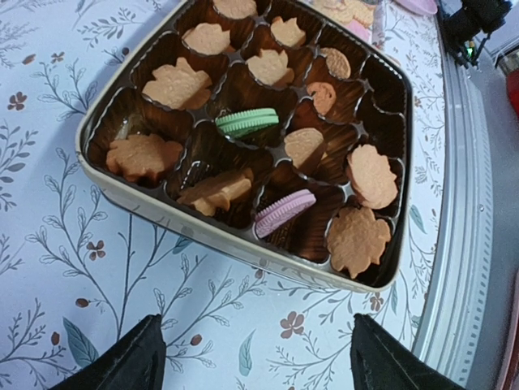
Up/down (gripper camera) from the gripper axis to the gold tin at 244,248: up
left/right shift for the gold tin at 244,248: 0.6 cm left
